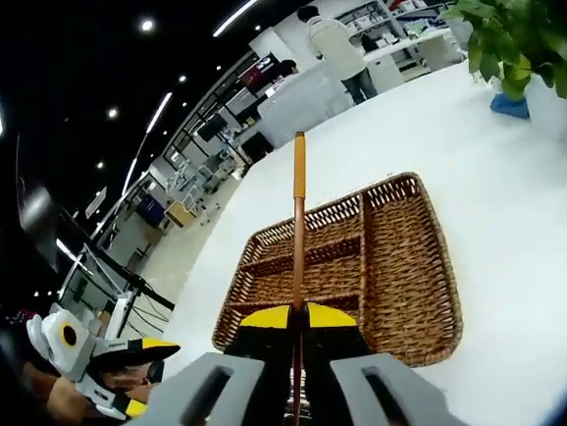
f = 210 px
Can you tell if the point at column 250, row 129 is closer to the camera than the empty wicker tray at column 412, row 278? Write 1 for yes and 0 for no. 0
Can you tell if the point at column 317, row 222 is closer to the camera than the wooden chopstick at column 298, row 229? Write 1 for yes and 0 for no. 0
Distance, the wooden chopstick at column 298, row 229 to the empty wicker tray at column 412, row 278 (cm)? They're about 17.2cm apart.
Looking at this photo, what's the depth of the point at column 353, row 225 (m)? About 0.331m from the camera.
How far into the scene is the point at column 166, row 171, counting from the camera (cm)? Approximately 524.5cm.
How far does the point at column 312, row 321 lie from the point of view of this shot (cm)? I'd estimate 8.7cm.
